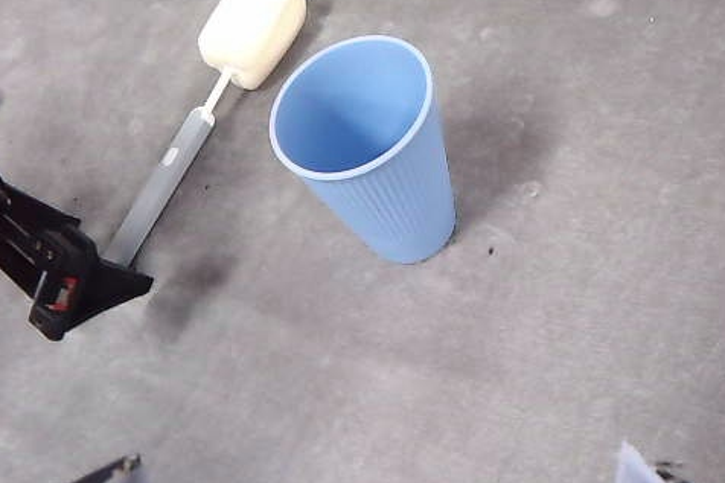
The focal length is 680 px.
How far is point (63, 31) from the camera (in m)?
0.610
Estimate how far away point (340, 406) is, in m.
0.386
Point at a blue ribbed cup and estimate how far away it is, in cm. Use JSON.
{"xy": [355, 125], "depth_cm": 38.2}
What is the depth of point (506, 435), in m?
0.351
